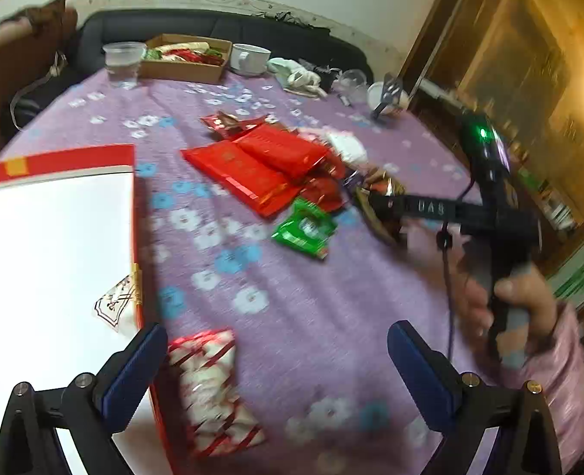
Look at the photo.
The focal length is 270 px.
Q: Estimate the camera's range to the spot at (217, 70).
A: Roughly 39.5 cm.
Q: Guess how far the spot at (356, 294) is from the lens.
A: Depth: 20.7 cm.
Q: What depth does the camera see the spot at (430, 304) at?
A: Approximately 23.0 cm.
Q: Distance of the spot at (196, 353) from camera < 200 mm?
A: Yes
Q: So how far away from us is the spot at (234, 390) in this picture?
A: About 12.9 cm.
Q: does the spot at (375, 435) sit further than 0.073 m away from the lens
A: Yes
